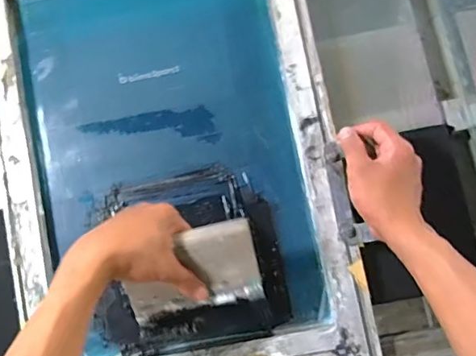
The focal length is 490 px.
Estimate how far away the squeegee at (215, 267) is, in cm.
47.7
